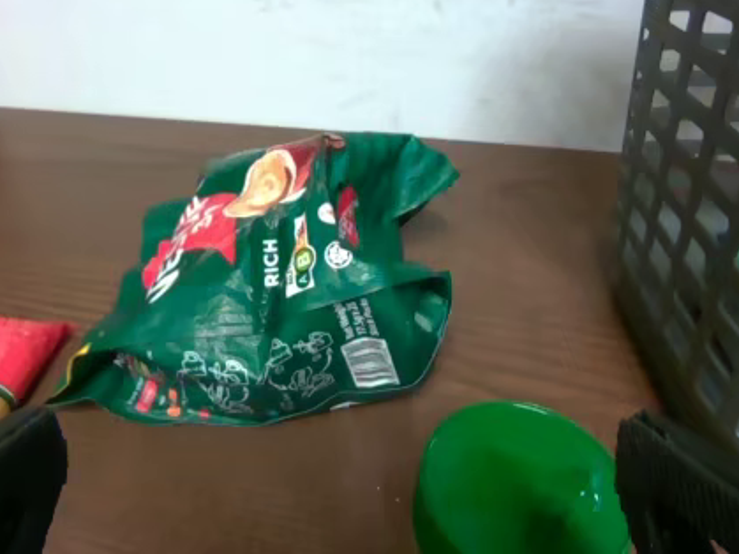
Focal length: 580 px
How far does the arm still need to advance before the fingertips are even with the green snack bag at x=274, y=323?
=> about 6.1 inches
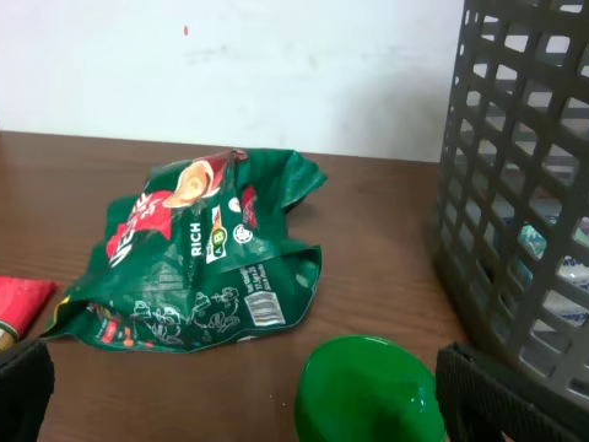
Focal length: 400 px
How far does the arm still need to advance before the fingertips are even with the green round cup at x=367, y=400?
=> about 2.2 inches
